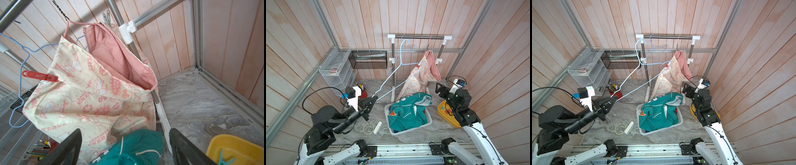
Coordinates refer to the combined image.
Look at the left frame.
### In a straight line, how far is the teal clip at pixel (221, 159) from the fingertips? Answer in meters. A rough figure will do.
about 0.38m

